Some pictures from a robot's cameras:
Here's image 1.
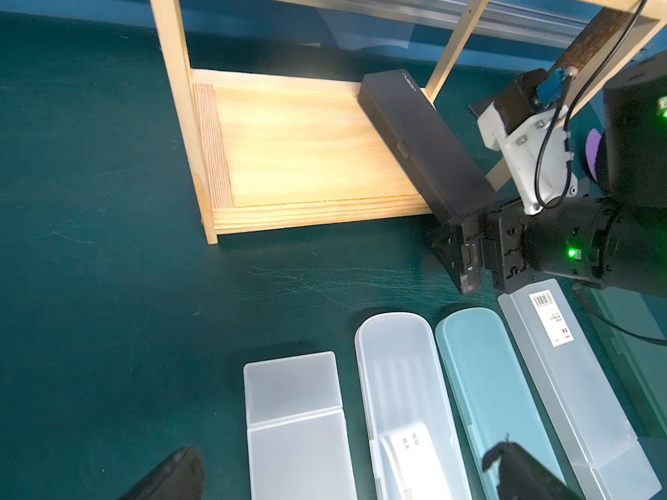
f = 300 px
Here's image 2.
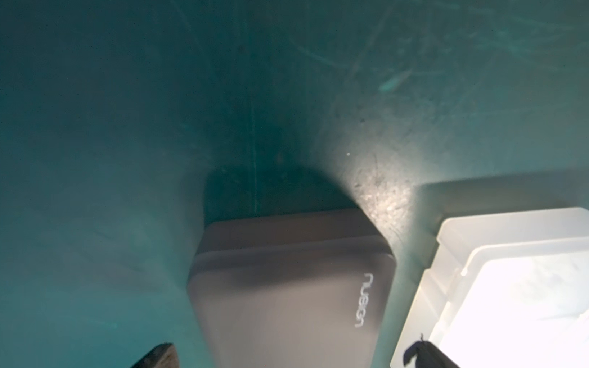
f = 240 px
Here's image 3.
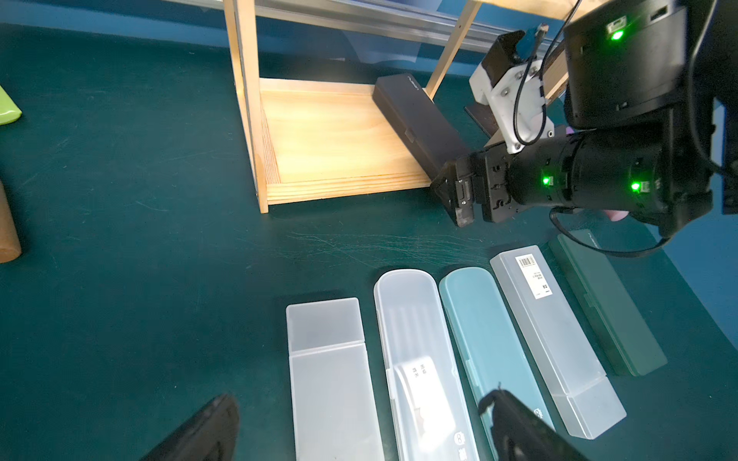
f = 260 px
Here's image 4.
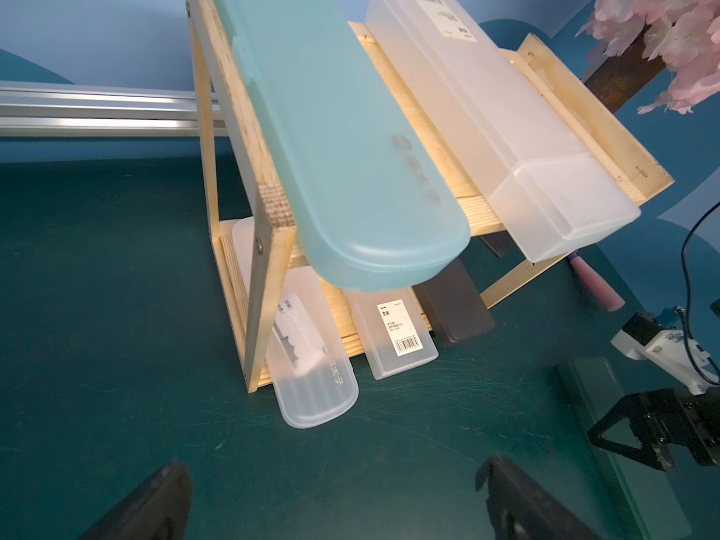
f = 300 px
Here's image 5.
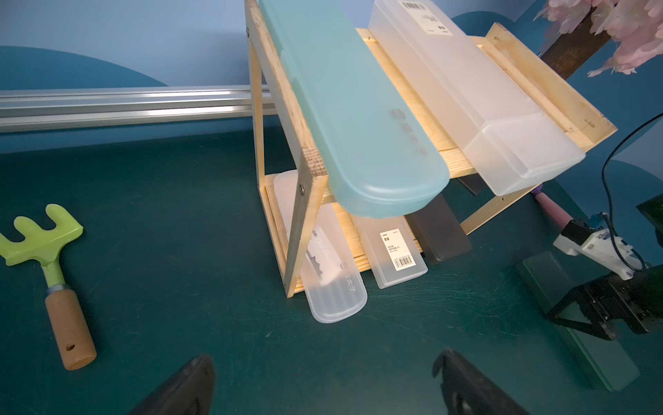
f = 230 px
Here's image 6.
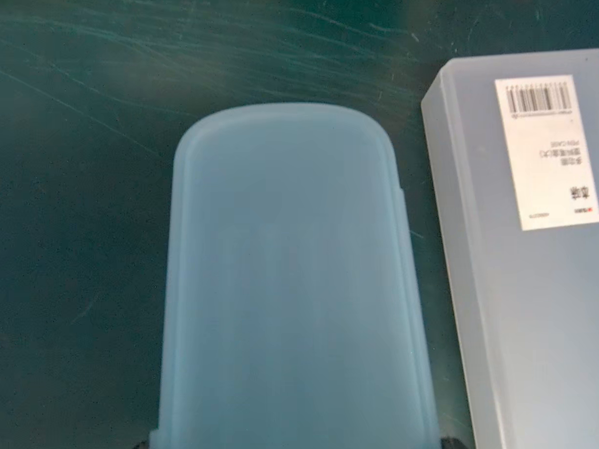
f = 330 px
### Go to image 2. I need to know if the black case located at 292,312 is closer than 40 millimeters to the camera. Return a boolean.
False

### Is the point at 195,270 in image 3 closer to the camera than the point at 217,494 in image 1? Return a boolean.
False

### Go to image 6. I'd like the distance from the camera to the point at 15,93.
141 millimeters

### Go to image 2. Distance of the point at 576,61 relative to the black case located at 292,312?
122 millimeters

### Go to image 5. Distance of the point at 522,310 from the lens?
372 millimeters

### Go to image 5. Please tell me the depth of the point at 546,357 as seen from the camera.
344 millimeters

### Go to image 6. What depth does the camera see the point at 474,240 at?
117 millimeters

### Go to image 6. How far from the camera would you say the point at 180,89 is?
145 millimeters

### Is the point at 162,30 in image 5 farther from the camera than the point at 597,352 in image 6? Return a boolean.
True

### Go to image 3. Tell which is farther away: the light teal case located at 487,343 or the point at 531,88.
The light teal case located at 487,343

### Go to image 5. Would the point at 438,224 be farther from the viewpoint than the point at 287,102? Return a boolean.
True

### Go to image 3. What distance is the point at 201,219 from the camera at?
267 millimeters

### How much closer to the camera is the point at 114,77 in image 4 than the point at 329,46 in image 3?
133 millimeters

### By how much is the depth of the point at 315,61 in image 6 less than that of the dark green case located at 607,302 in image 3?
208 millimeters

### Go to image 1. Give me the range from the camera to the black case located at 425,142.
330 millimeters

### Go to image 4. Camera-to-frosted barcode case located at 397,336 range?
302 millimeters

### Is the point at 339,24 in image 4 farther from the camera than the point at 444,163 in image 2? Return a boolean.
True

